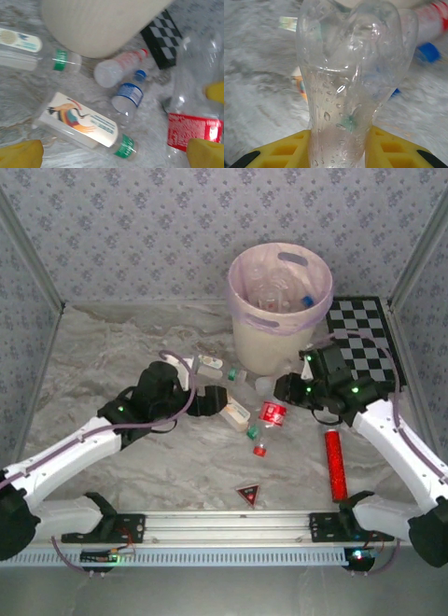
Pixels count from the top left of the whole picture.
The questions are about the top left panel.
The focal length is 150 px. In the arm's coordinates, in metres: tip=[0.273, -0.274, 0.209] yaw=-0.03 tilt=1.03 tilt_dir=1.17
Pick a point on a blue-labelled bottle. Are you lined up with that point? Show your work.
Blue-labelled bottle: at (127, 97)
Where the gripper would land if it went straight down: (52, 160)
Error right in the picture ≈ 0.122 m
Error up in the picture ≈ 0.125 m
Picture right, in the arm's axes = (cos(yaw), sin(yaw)) = (cos(-0.03), sin(-0.03)) = (1.000, -0.030)
Picture up, in the arm's axes = (-sin(yaw), cos(yaw)) = (0.030, 1.000)
Move = error right × picture right + error up × picture up = 0.122 × (1.000, -0.030) + 0.125 × (0.030, 1.000) = (0.126, 0.121) m
Goal = tip + move = (0.273, -0.274) + (0.126, 0.121) = (0.399, -0.153) m
Length of the move = √(0.126² + 0.121²) = 0.175 m
Lined up (within 0.02 m)? 0.175 ≥ 0.02, so no
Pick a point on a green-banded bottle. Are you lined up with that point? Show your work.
Green-banded bottle: at (26, 49)
Where the gripper would land if it went straight down: (52, 160)
Error right in the picture ≈ -0.076 m
Error up in the picture ≈ 0.149 m
Picture right, in the arm's axes = (cos(yaw), sin(yaw)) = (cos(-0.03), sin(-0.03)) = (1.000, -0.030)
Picture up, in the arm's axes = (-sin(yaw), cos(yaw)) = (0.030, 1.000)
Move = error right × picture right + error up × picture up = -0.076 × (1.000, -0.030) + 0.149 × (0.030, 1.000) = (-0.072, 0.151) m
Goal = tip + move = (0.273, -0.274) + (-0.072, 0.151) = (0.201, -0.123) m
Length of the move = √((-0.072)² + 0.151²) = 0.167 m
Lined up (within 0.02 m)? 0.167 ≥ 0.02, so no
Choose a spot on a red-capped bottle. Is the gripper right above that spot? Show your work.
Red-capped bottle: at (117, 68)
Where the gripper would land if it went straight down: (52, 160)
Error right in the picture ≈ 0.086 m
Error up in the picture ≈ 0.172 m
Picture right, in the arm's axes = (cos(yaw), sin(yaw)) = (cos(-0.03), sin(-0.03)) = (1.000, -0.030)
Picture up, in the arm's axes = (-sin(yaw), cos(yaw)) = (0.030, 1.000)
Move = error right × picture right + error up × picture up = 0.086 × (1.000, -0.030) + 0.172 × (0.030, 1.000) = (0.091, 0.169) m
Goal = tip + move = (0.273, -0.274) + (0.091, 0.169) = (0.364, -0.105) m
Length of the move = √(0.091² + 0.169²) = 0.192 m
Lined up (within 0.02 m)? 0.192 ≥ 0.02, so no
